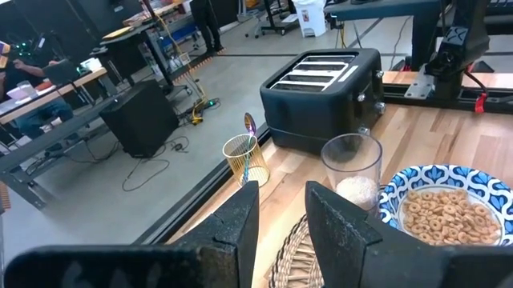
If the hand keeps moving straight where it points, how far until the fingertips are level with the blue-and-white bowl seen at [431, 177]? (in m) 0.297 metres.
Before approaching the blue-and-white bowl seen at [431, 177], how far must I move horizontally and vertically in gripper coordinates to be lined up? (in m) Right 0.282 metres, down 0.143 metres.
